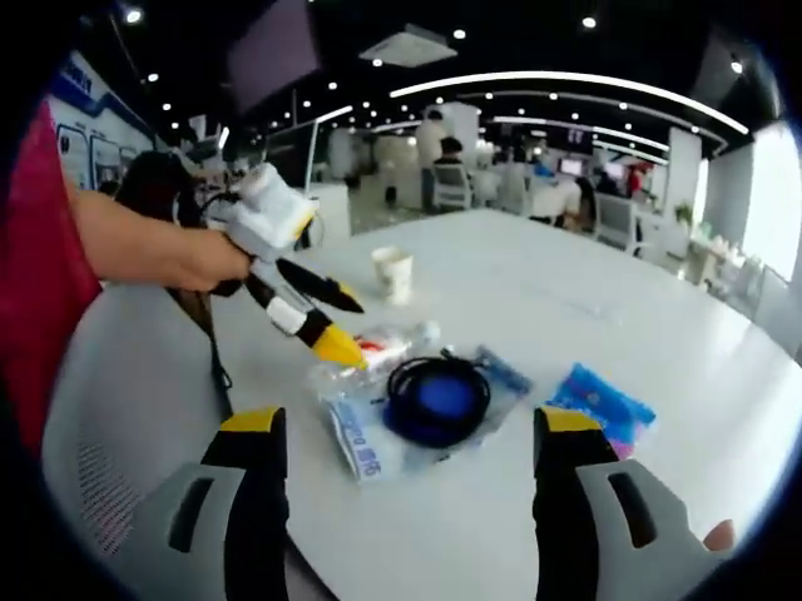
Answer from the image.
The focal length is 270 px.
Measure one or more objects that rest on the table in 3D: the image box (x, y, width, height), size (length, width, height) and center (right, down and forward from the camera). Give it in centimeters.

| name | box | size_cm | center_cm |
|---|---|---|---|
| white blue plastic packet | [321, 347, 213, 135] | [21.8, 11.3, 2.4] | [3.5, 11.7, 26.1] |

